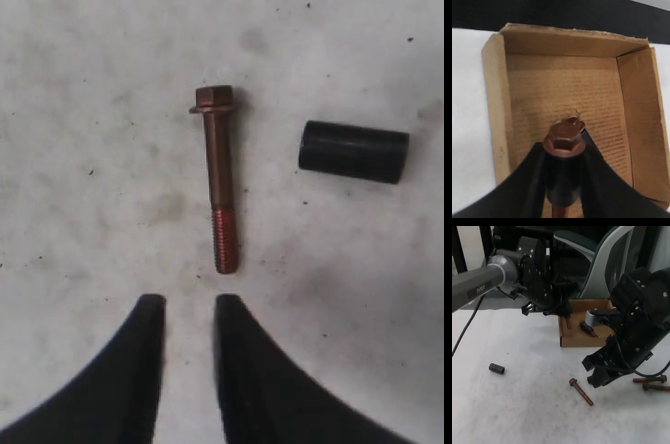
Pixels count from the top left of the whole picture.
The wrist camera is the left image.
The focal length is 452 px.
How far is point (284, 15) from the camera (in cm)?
16.8
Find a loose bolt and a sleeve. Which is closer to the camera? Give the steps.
Loose bolt: pixel (219, 185), depth ≈ 17.4 cm
Sleeve: pixel (354, 153), depth ≈ 15.2 cm
Depths: 15.2 < 17.4
Answer: sleeve
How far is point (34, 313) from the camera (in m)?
0.226
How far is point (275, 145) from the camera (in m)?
0.175
